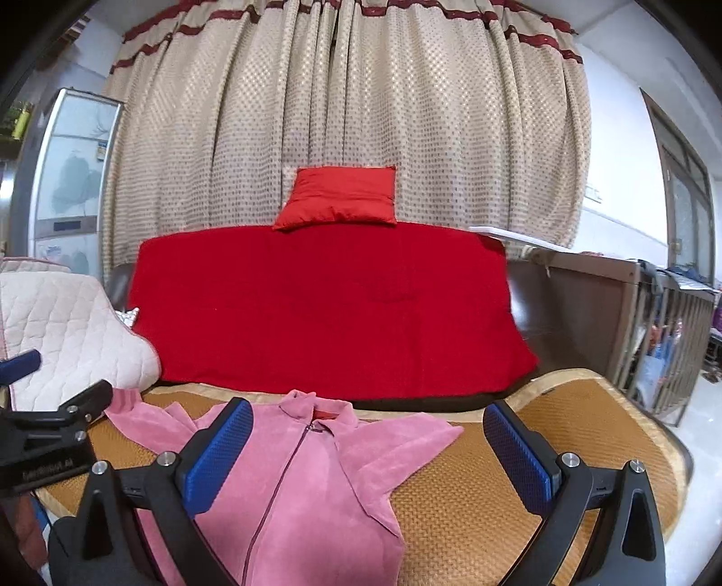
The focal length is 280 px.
the spot at (431, 261) or the spot at (404, 407) farther away = The spot at (431, 261)
the spot at (315, 531) or the spot at (375, 225) farther away = The spot at (375, 225)
the spot at (470, 180) or the spot at (351, 359) farther away = The spot at (470, 180)
depth to the spot at (201, 204) = 100.5 cm
